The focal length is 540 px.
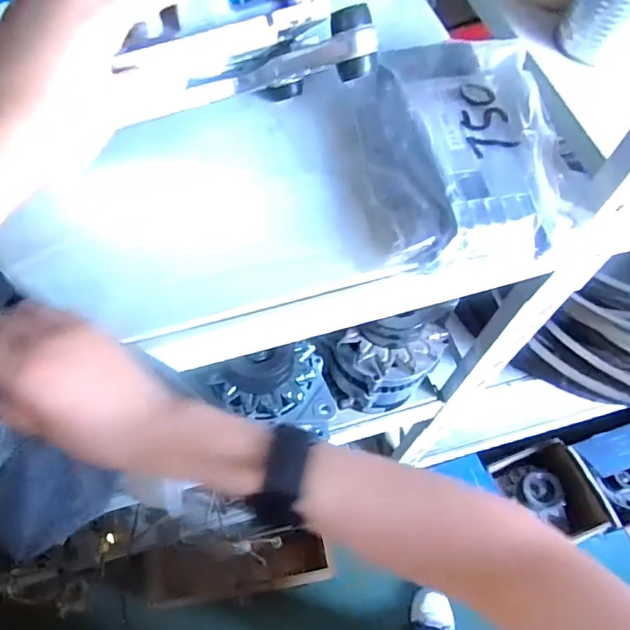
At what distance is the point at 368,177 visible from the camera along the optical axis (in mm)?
446

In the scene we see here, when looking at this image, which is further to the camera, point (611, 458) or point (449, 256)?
point (611, 458)

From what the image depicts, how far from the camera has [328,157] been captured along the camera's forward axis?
1.530 ft

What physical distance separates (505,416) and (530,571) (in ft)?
3.793

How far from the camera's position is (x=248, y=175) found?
1.562 ft

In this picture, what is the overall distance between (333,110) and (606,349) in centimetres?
44.9

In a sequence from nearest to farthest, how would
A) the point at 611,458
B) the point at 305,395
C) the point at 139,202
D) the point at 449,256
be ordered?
the point at 449,256 < the point at 139,202 < the point at 305,395 < the point at 611,458

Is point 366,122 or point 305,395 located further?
point 305,395

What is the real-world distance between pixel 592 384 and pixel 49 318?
2.189 ft

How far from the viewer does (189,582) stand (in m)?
1.105

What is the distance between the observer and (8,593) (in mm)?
864

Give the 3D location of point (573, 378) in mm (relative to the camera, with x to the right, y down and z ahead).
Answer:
(325, 88, 730)

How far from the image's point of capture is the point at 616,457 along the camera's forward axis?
1.327m

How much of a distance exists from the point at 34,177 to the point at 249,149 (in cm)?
27.1

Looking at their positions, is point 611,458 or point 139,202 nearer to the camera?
point 139,202

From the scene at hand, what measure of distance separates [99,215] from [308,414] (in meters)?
0.311

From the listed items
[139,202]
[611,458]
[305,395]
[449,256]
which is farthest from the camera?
[611,458]

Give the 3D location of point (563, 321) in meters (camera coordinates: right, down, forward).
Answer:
(0.298, 0.014, 0.705)

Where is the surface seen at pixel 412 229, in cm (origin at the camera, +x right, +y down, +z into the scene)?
(6.7, -5.8, 41.4)

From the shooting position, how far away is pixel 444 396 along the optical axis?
0.760 metres

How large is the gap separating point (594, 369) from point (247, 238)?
500 mm

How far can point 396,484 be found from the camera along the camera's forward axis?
300 mm

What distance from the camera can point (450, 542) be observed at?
0.939 ft
